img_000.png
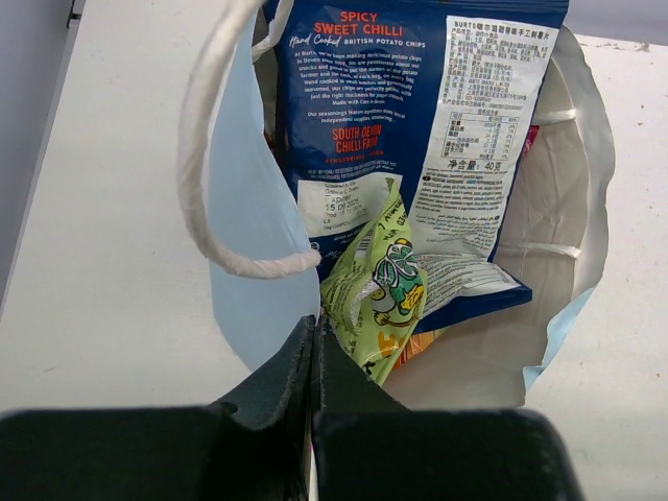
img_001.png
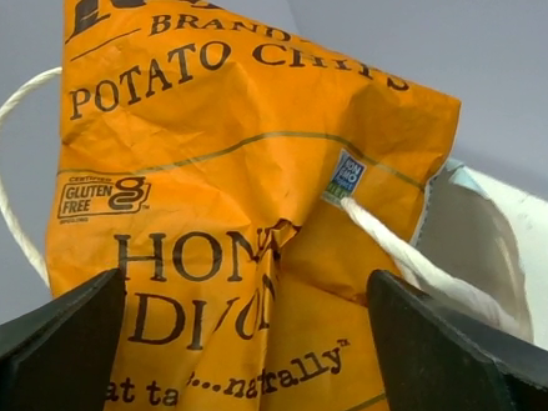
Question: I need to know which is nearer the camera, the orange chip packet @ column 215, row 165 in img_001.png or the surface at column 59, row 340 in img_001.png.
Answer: That's the surface at column 59, row 340 in img_001.png.

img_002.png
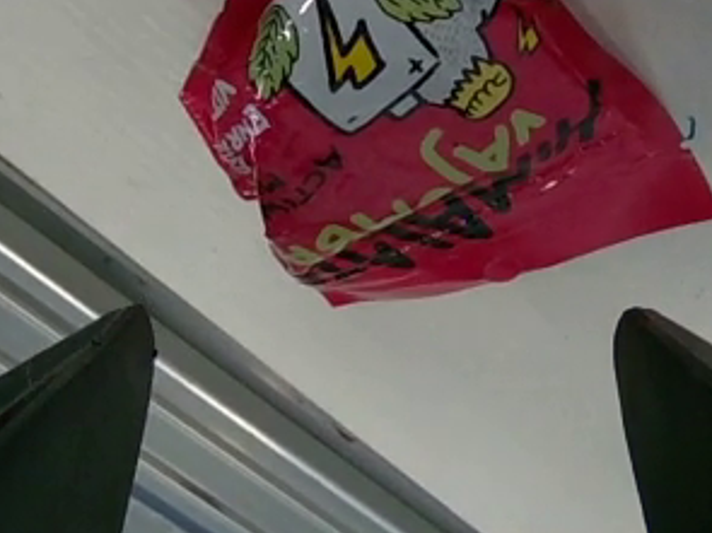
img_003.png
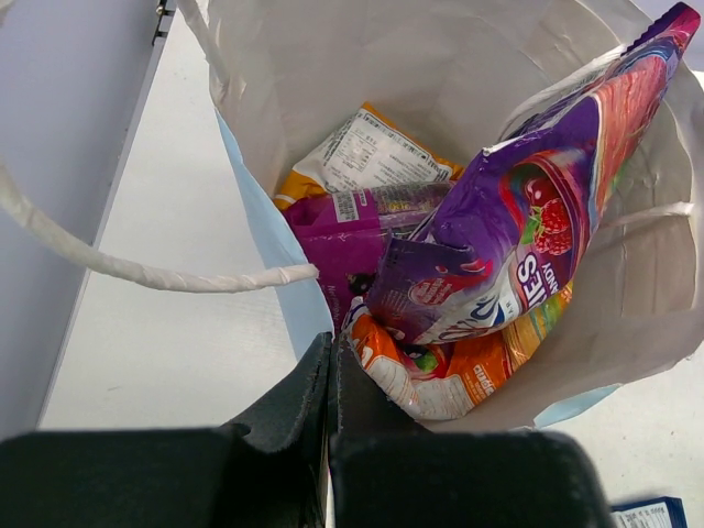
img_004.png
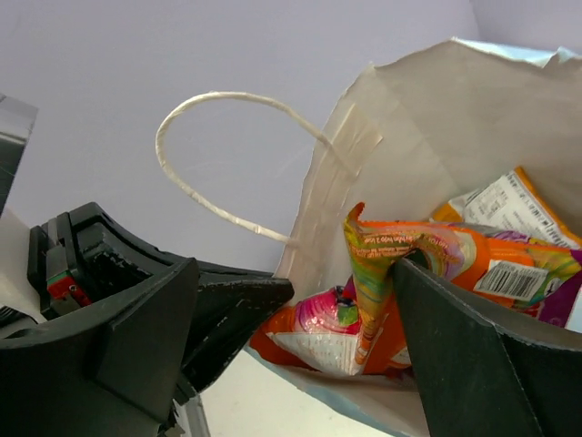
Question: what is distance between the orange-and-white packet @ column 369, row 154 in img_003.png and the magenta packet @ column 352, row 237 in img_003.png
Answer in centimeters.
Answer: It's about 9 centimetres.

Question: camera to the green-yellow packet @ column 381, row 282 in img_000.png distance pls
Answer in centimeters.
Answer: Looks like 17 centimetres.

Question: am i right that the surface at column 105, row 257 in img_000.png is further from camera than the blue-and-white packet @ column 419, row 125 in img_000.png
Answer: yes

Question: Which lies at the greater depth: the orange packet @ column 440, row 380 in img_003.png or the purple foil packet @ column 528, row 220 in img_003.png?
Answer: I think the orange packet.

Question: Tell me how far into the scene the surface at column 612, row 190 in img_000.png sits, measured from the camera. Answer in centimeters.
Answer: It's about 44 centimetres away.

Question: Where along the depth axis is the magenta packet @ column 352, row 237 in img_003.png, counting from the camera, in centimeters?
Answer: I'd estimate 23 centimetres.

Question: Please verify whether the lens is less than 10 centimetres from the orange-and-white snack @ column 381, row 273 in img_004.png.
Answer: no

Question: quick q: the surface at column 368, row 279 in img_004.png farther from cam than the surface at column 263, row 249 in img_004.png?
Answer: no

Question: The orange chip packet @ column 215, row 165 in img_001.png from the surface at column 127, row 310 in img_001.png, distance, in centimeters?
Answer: Approximately 5 centimetres.

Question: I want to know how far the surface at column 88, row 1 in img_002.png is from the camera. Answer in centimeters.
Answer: Looks like 18 centimetres.

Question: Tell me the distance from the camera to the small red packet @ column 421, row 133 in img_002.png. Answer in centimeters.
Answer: The depth is 15 centimetres.

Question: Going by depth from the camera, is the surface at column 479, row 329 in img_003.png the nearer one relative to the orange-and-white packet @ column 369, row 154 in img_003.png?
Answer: yes

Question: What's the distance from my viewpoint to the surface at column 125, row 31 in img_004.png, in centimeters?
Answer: I'd say 35 centimetres.

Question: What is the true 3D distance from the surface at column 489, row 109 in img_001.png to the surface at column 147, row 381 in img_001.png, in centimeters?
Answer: 41 centimetres or so.

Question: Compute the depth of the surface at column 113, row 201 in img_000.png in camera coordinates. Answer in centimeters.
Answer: Estimated at 38 centimetres.

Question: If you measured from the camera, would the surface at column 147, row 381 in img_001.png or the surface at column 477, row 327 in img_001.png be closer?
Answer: the surface at column 477, row 327 in img_001.png

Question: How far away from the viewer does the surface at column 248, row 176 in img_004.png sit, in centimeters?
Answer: Roughly 49 centimetres from the viewpoint.

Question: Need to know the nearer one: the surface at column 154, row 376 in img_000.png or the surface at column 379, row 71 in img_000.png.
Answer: The surface at column 379, row 71 in img_000.png is the nearer one.

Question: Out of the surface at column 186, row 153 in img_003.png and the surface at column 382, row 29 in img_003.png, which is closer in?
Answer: the surface at column 382, row 29 in img_003.png

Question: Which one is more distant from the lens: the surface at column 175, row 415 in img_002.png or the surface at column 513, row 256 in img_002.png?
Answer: It's the surface at column 175, row 415 in img_002.png.

